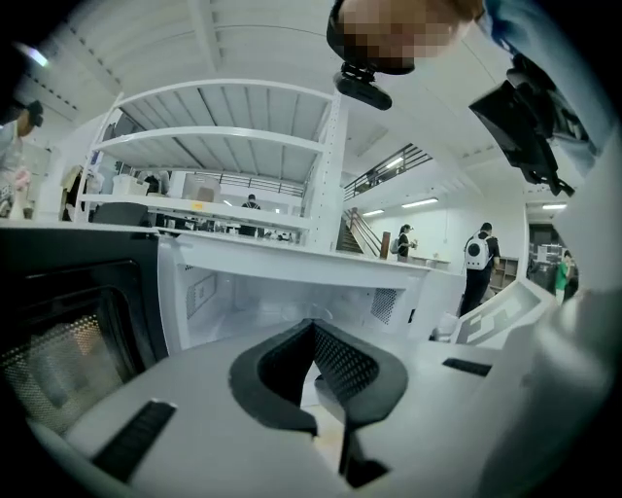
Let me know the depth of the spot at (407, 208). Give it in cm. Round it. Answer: That's 411 cm.
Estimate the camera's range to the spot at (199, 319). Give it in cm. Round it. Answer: Close to 21 cm.
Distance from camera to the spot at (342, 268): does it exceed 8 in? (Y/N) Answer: N
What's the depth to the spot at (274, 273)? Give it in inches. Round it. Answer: The spot at (274, 273) sits about 5 in away.
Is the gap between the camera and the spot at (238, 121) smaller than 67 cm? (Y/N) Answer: N
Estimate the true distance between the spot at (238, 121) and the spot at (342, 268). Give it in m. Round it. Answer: roughly 1.50 m
